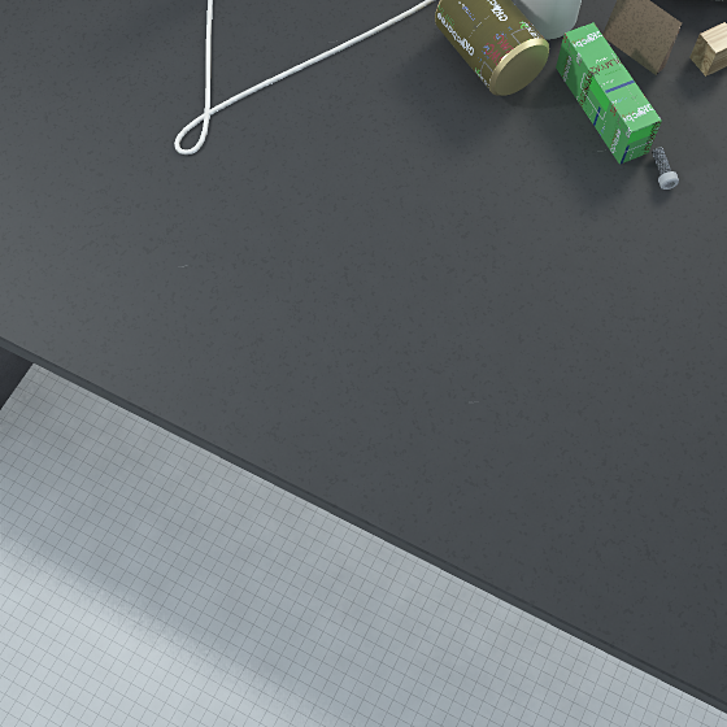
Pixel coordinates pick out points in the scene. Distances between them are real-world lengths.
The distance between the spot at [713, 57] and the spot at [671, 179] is 6.1 inches.
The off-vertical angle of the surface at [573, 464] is 90°.
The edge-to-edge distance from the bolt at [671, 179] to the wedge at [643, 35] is 4.0 inches.
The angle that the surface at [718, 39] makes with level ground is 0°.
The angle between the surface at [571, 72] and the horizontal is 90°.
